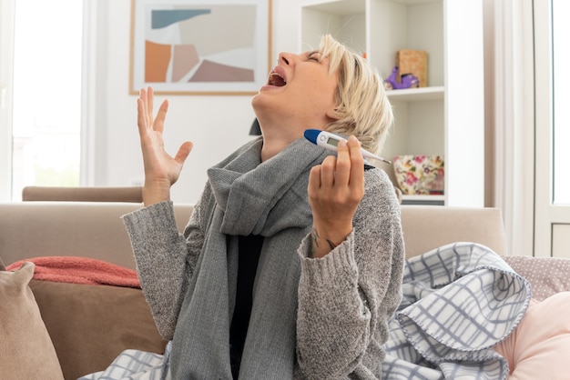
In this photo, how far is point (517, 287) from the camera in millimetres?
1530

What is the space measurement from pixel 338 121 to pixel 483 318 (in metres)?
0.53

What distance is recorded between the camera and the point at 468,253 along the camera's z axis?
1.67m

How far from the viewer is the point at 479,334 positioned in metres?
1.49

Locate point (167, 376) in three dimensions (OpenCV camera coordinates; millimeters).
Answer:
(-247, 392, 1471)

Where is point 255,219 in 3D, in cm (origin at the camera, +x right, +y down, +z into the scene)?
(-5, 5, 130)

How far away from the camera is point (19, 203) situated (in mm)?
2182

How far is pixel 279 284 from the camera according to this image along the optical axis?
4.11 feet

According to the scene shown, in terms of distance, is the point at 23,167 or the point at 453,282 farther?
the point at 23,167

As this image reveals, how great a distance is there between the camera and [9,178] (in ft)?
15.8

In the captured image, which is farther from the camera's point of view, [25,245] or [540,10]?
[540,10]

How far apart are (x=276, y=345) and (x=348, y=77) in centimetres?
55

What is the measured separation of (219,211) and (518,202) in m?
2.67

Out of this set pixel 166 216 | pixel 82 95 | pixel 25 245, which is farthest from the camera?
pixel 82 95

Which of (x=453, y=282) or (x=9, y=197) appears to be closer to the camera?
(x=453, y=282)

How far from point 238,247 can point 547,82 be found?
281 centimetres

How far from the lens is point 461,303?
1.53 meters

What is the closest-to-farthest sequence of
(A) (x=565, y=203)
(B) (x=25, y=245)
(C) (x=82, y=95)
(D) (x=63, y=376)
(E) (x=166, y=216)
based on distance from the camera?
(E) (x=166, y=216)
(D) (x=63, y=376)
(B) (x=25, y=245)
(A) (x=565, y=203)
(C) (x=82, y=95)

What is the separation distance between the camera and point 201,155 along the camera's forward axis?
15.0ft

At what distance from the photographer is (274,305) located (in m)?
1.24

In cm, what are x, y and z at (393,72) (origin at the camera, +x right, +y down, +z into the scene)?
(57, -62, 370)

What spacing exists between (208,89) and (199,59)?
8.3 inches

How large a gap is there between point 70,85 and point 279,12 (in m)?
1.55
